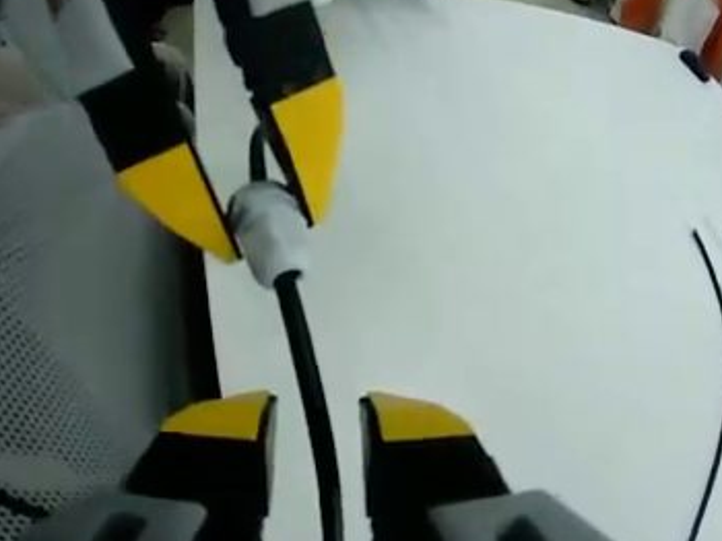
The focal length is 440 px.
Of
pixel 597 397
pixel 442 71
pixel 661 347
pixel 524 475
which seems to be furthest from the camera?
pixel 442 71

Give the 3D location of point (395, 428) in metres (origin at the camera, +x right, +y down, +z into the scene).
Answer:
(0.008, 0.037, 0.098)

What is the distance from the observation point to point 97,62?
0.078 meters

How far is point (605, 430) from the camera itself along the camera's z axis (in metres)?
0.271

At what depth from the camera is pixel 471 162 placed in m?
0.367

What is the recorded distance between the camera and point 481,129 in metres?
0.395

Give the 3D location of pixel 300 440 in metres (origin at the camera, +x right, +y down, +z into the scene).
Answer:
(-0.032, 0.097, 0.231)

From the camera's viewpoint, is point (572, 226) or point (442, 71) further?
point (442, 71)

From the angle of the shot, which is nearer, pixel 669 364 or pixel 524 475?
pixel 524 475

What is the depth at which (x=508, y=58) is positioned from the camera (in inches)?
18.97

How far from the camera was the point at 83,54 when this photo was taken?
7.6 centimetres

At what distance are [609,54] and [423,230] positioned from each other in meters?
0.578

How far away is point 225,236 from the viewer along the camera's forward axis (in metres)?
0.121

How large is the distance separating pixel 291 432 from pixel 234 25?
20.7cm

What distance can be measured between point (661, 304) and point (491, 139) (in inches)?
9.18

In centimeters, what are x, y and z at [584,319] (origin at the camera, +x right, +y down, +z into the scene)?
(17.8, 4.4, 31.3)

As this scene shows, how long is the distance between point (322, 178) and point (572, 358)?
0.257 metres

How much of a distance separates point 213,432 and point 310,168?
0.076 metres

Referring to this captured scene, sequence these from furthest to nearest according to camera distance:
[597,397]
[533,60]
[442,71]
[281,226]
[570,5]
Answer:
1. [570,5]
2. [533,60]
3. [442,71]
4. [597,397]
5. [281,226]

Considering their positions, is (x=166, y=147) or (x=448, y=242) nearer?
(x=166, y=147)

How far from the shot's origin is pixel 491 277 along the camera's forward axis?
0.313 meters

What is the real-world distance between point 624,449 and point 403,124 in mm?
331

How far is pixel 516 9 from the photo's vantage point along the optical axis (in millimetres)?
583
